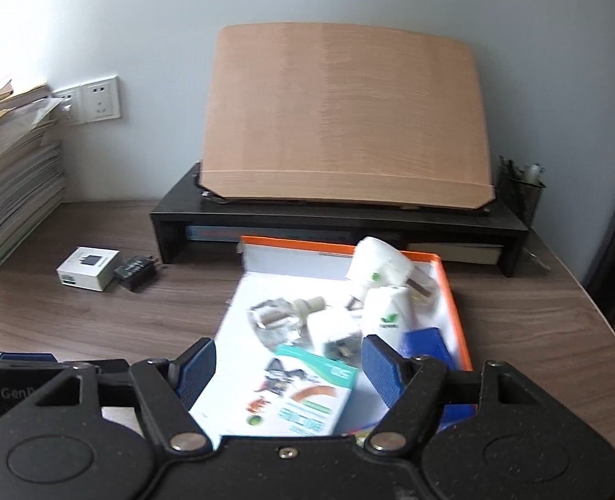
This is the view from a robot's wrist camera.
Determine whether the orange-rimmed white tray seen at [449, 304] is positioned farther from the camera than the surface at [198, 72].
no
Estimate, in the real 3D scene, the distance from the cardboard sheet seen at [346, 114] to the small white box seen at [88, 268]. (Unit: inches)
In the real scene, the cardboard sheet seen at [346, 114] and the small white box seen at [88, 268] are separated by 15.3 inches, point to point.
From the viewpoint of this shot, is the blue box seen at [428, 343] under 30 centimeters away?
yes
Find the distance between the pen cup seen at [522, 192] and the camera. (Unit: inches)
From the lens, the pen cup seen at [522, 192] is about 19.6 inches away.
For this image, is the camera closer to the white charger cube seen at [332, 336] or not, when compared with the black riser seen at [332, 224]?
yes
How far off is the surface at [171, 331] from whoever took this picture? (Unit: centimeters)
Looking through the camera, the surface at [171, 331] is about 32.8 centimeters away.
